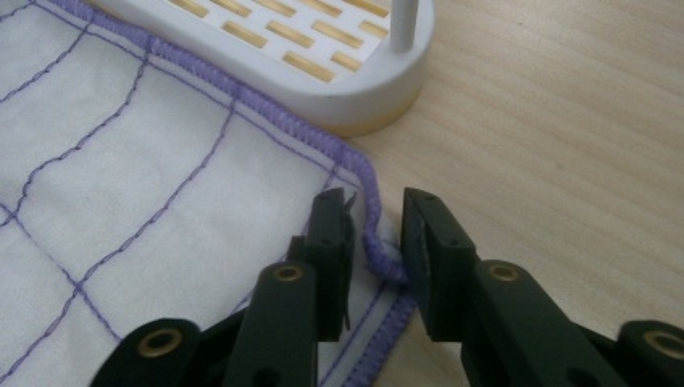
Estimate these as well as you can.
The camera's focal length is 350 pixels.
### Which is more close to camera, the bunched hem at (381, 255) or point (187, 68)?
[1] the bunched hem at (381, 255)
[2] point (187, 68)
1

### What's the spatial distance between the bunched hem at (381, 255) and point (234, 210)?
[1] 6 cm
[2] 4 cm
[3] 14 cm
[4] 9 cm
1

### Depth to point (642, 192), please.
[1] 11 cm
[2] 7 cm
[3] 5 cm
1

### Kindly provide the distance between point (665, 144) and point (379, 176).
[1] 5 cm
[2] 19 cm
[3] 38 cm
[4] 10 cm
4

### Determine whether point (102, 300) is positioned at a distance of less than 20 cm from the camera.
[1] Yes
[2] No
1

### How far are point (187, 68) and point (642, 192) from each other?
[1] 33 cm
[2] 17 cm
[3] 62 cm
[4] 9 cm
2

### In this picture, how far from the camera is point (234, 210)?
[1] 12 cm
[2] 3 cm
[3] 23 cm
[4] 6 cm
1

### I'm trying to figure out if point (379, 176) or point (478, 278) is closer to the camera. Which?
[1] point (379, 176)
[2] point (478, 278)
2

